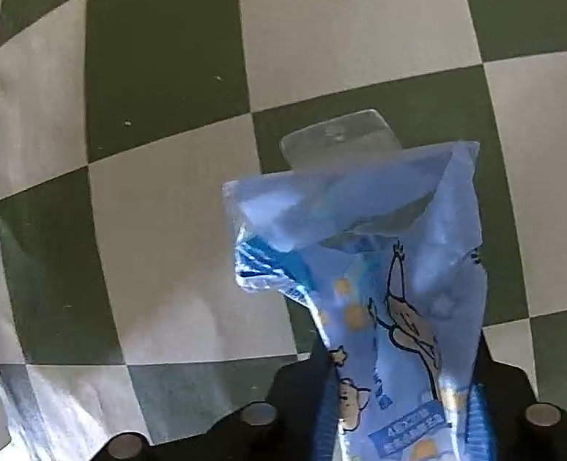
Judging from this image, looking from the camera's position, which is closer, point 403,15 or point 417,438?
point 417,438

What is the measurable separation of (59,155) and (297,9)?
0.548 ft

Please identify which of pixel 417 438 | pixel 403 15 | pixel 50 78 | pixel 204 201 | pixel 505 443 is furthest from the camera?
pixel 50 78

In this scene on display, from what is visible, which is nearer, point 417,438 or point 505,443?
point 505,443

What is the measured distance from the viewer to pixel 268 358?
215mm

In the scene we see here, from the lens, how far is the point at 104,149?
242mm

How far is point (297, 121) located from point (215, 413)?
0.156m

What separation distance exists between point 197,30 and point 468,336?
7.82 inches

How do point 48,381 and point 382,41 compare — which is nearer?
point 382,41

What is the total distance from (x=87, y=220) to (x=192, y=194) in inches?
3.01

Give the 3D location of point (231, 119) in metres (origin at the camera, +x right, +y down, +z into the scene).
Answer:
(-0.026, -0.052, 0.214)

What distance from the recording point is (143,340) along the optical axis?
241 mm

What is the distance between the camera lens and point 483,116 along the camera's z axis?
0.574ft

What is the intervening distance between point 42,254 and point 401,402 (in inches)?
9.87

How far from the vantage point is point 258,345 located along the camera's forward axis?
0.711 ft

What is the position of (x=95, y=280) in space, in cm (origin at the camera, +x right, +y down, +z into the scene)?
(-11.3, 2.9, 25.1)

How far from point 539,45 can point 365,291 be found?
5.72 inches

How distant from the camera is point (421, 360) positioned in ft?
0.331

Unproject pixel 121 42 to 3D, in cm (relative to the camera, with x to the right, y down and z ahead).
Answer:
(-9.9, -10.4, 23.6)

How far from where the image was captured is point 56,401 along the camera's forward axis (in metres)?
0.277

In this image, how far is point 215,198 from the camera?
21.9 cm

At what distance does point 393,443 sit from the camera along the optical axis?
10.5 centimetres

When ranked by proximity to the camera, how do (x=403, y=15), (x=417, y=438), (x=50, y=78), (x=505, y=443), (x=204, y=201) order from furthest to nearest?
(x=50, y=78) → (x=204, y=201) → (x=403, y=15) → (x=417, y=438) → (x=505, y=443)
